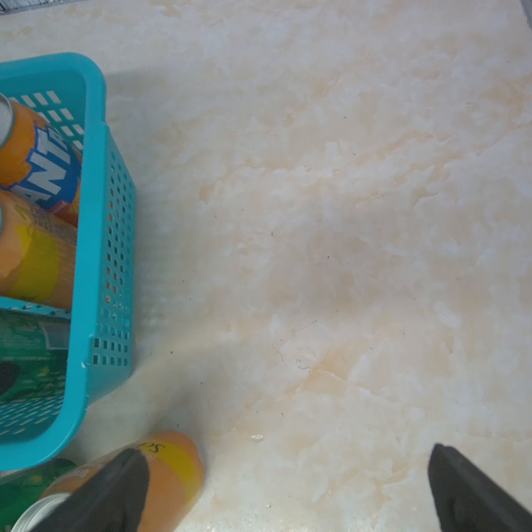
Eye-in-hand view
**Question:** how far do I still have to push forward to be even with the orange grapefruit can at <169, 451>
A) 3.1 inches B) 5.5 inches
**Answer:** A) 3.1 inches

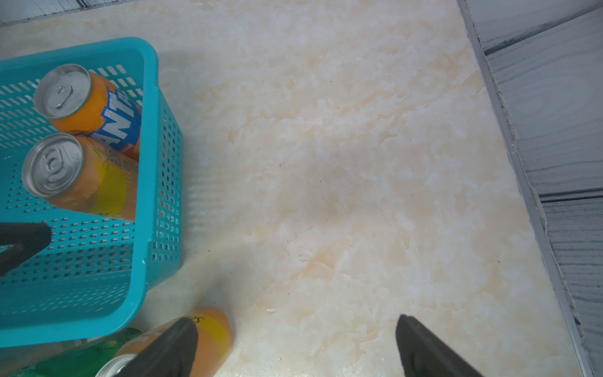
**Question:** how far do I still have to push forward to be even with the teal plastic basket at <74, 293>
A) 6.7 inches B) 4.0 inches C) 2.4 inches
**Answer:** B) 4.0 inches

